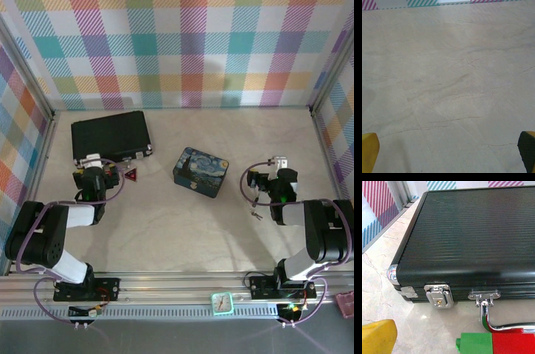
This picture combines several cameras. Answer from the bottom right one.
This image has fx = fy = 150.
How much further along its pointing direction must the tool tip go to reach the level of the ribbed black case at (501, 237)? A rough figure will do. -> Something like 10cm.
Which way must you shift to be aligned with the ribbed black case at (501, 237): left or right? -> Confirmed: right.
